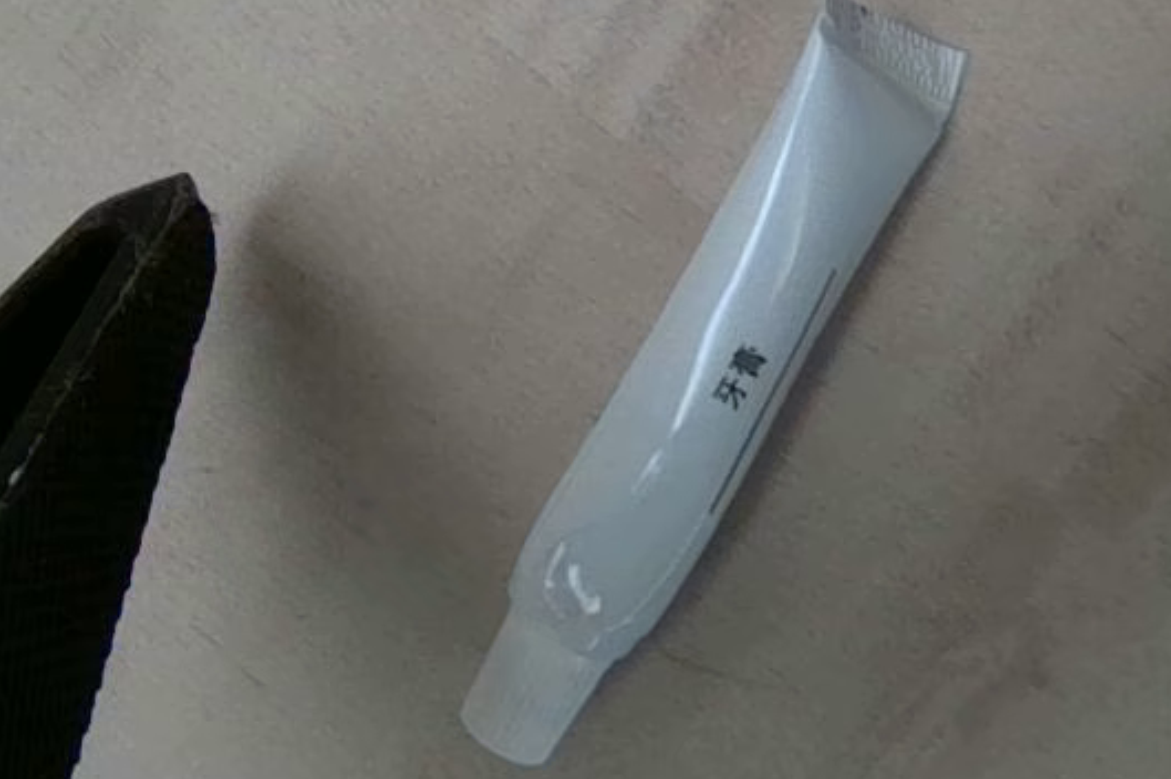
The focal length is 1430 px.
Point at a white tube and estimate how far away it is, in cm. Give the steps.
Location: (853, 131)
Edge pixels: (511, 760), (898, 21)
Span in pixels = √((898 − 511)² + (760 − 21)²) = 834 px
Physical span ≈ 7.3 cm
Depth = focal length × physical span / span in pixels = 1430 × 7.3 / 834 = 12.5 cm
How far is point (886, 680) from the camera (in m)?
0.131
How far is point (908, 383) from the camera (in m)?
0.129
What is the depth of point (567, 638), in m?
0.121
